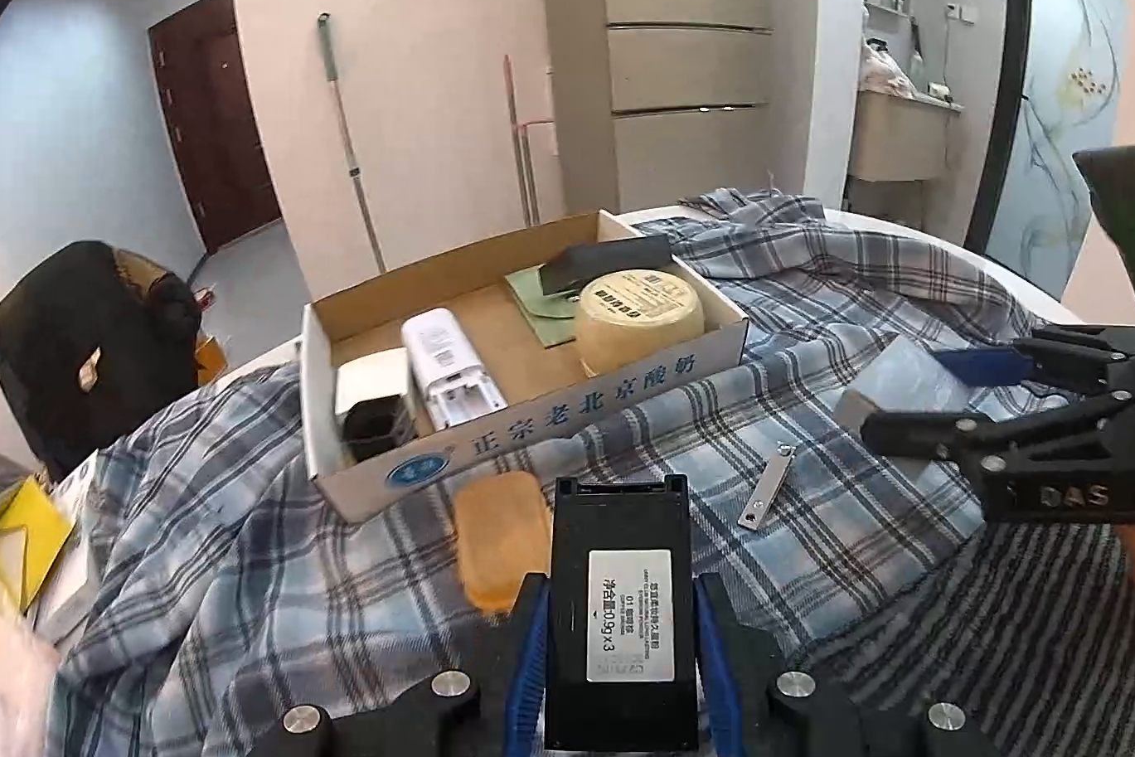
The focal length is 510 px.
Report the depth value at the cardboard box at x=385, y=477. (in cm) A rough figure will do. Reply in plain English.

The cardboard box at x=385, y=477 sits about 21 cm away.

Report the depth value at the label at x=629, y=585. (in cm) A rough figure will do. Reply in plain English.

The label at x=629, y=585 sits about 11 cm away.

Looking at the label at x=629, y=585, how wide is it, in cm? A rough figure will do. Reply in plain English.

Looks like 2 cm.

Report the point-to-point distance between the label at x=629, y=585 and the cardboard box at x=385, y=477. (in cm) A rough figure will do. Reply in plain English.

Roughly 15 cm.

